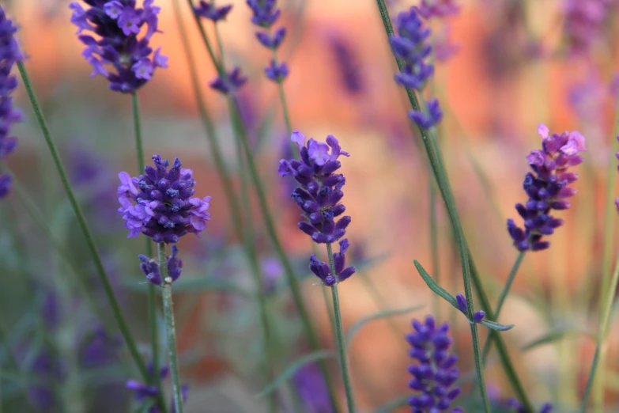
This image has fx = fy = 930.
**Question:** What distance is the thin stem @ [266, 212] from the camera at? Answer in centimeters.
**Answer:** Roughly 29.6 centimeters.

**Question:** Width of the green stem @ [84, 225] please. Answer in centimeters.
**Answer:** Roughly 0.2 centimeters.

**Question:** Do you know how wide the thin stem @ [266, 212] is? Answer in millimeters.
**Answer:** Roughly 2 millimeters.

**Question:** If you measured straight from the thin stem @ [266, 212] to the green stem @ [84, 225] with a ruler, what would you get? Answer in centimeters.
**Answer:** Roughly 6.5 centimeters.

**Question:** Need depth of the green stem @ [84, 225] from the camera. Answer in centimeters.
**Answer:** Roughly 25.1 centimeters.

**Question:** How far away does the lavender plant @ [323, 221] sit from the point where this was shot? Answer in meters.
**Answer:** Roughly 0.228 meters.

